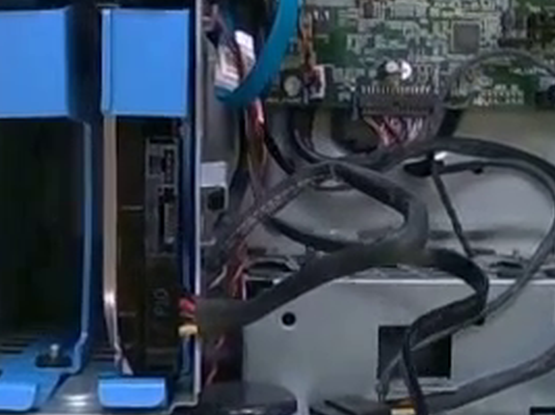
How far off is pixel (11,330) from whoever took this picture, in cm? It's 29.1cm away.
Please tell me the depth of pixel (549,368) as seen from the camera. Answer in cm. Its depth is about 25.6cm.
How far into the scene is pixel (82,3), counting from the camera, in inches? About 8.3in.
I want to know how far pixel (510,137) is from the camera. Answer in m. About 0.359m from the camera.
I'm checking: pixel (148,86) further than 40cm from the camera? No
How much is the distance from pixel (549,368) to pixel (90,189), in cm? Around 14.9cm, point to point.
